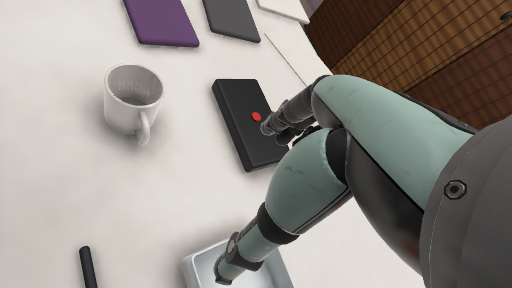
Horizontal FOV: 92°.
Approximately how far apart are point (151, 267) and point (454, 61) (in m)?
2.115

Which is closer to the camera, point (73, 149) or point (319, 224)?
point (73, 149)

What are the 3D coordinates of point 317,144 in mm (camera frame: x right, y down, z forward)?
(22, 0, 90)

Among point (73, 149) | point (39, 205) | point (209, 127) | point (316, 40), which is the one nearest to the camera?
point (39, 205)

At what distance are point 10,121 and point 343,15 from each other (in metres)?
2.434

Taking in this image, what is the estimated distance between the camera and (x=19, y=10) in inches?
16.83

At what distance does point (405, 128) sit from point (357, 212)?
24.52 inches

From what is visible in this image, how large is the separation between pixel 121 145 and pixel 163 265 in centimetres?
20.3

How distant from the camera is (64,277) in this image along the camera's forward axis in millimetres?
306

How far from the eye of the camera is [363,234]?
0.600 meters

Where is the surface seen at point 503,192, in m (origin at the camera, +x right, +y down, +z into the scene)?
(0.038, 0.007, 0.037)

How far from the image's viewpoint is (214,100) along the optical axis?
55.5 centimetres

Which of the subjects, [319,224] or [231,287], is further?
[319,224]

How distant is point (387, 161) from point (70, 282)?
0.396 m

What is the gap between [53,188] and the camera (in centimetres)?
34.0

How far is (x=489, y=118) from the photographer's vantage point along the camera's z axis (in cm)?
155.0

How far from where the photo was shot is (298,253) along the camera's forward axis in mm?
486

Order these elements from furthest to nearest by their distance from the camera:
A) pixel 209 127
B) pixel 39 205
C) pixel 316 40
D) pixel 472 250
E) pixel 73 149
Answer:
1. pixel 316 40
2. pixel 209 127
3. pixel 73 149
4. pixel 39 205
5. pixel 472 250

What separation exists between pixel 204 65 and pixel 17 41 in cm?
32.6

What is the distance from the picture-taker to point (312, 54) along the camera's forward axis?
86.9cm

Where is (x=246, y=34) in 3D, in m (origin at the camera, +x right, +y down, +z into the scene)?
(-0.027, -0.312, 0.701)

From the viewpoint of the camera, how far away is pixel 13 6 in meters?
0.425

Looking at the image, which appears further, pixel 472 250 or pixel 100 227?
pixel 100 227
